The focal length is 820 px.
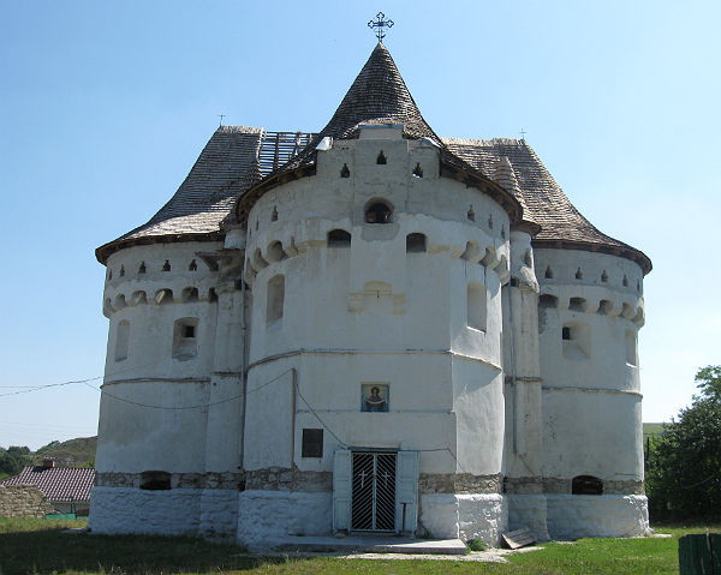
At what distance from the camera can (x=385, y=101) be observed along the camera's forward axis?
23844mm

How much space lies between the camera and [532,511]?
22.3 metres

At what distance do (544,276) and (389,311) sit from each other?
8.30 metres

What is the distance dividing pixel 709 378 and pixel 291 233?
3182cm

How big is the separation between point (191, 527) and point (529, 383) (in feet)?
34.7

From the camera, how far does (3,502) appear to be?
109 ft

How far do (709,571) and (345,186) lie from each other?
43.2ft

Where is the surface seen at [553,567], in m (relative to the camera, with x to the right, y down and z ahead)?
(3.70, 5.37, 15.79)

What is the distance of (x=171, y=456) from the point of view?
2455 centimetres

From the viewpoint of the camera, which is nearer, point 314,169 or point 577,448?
point 314,169

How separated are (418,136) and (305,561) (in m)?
11.7

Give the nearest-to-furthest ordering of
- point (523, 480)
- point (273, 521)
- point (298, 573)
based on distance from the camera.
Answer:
point (298, 573) < point (273, 521) < point (523, 480)

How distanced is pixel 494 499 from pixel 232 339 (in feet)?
28.7

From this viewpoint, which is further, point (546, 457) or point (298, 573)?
point (546, 457)

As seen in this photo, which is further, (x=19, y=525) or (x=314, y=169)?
(x=19, y=525)

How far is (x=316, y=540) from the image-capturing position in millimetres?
17312

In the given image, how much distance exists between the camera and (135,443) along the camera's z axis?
25078 millimetres

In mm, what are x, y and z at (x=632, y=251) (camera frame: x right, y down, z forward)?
(8843, -1171, 26734)

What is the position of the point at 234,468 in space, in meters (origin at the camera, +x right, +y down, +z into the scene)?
(-3.51, 5.07, 23.00)

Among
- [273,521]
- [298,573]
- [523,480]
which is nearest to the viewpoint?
[298,573]

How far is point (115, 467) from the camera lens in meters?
25.1

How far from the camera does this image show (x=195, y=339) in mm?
25906

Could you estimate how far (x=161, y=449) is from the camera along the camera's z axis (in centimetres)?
2469
